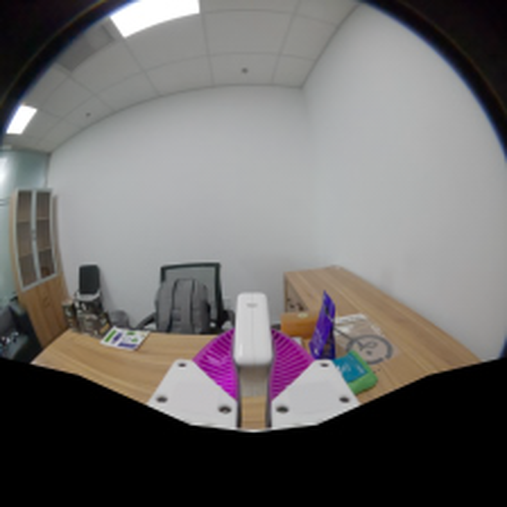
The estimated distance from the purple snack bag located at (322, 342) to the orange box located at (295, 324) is 14 cm.
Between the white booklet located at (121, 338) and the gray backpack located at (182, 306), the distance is 47 cm.
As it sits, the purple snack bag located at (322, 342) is 18 cm tall.
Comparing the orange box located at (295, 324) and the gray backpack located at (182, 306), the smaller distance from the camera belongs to the orange box.
